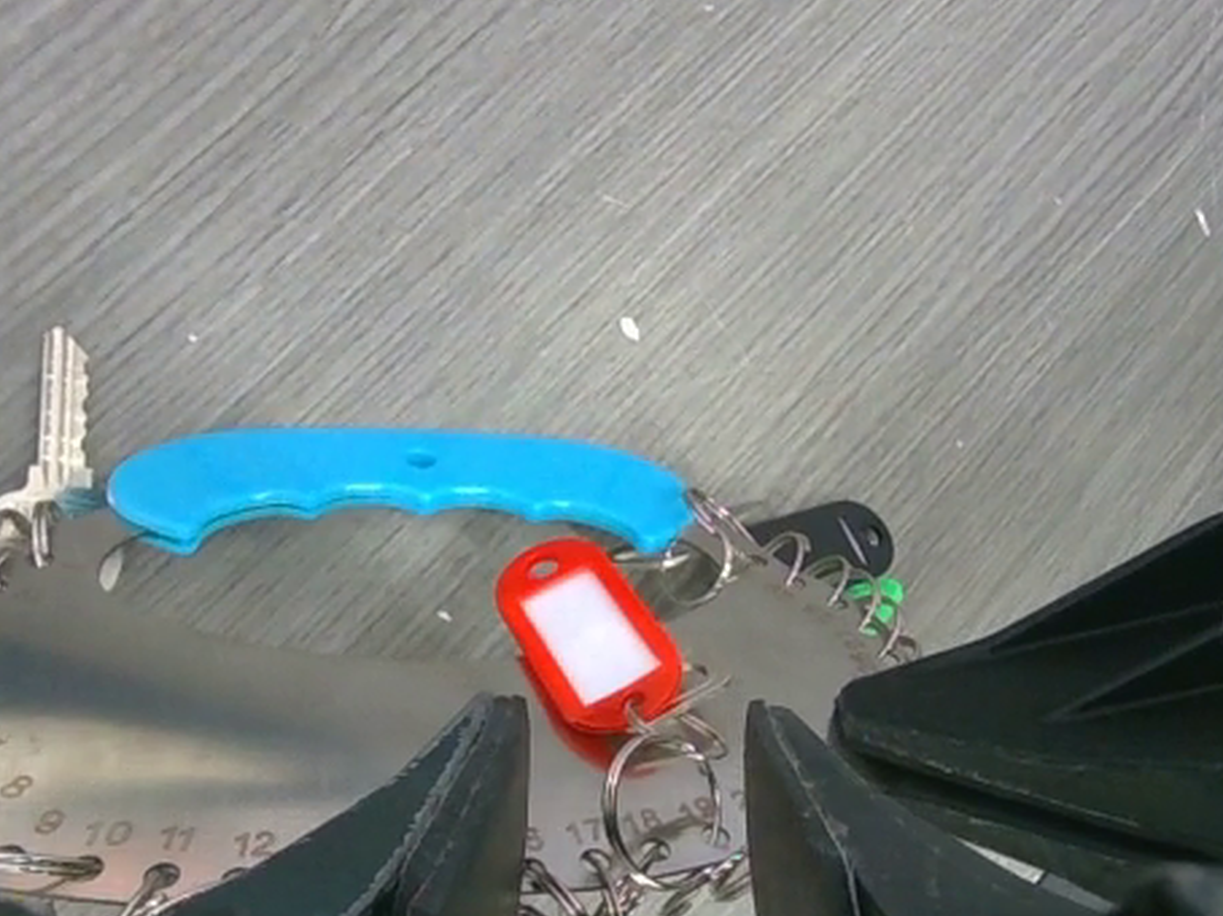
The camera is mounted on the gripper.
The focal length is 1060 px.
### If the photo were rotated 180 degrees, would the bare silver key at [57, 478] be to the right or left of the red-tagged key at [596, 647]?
right

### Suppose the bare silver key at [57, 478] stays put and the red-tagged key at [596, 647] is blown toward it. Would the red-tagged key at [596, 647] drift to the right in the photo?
no

